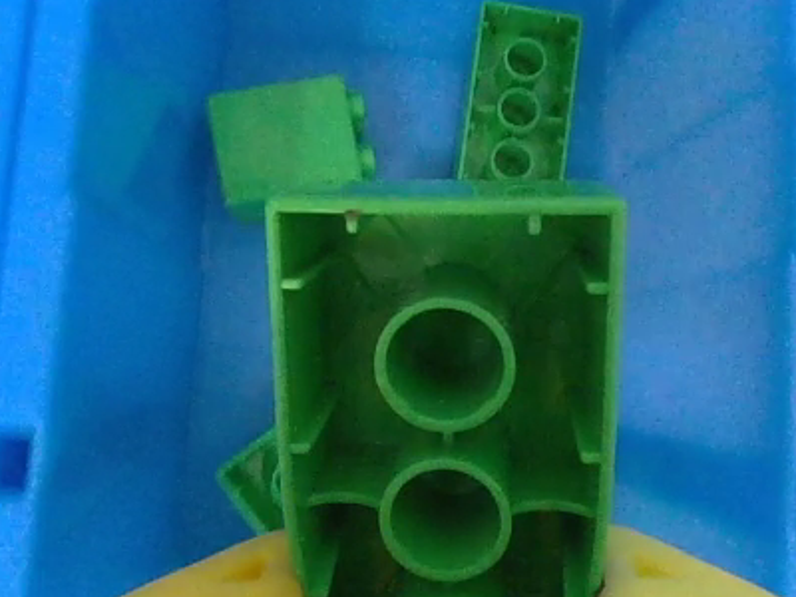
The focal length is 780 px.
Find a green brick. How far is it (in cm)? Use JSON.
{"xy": [468, 450], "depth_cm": 7.6}
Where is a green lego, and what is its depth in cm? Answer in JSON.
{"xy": [530, 46], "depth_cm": 24.4}
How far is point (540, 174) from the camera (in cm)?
24.3
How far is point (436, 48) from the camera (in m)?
0.256
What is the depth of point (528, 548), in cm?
8.4
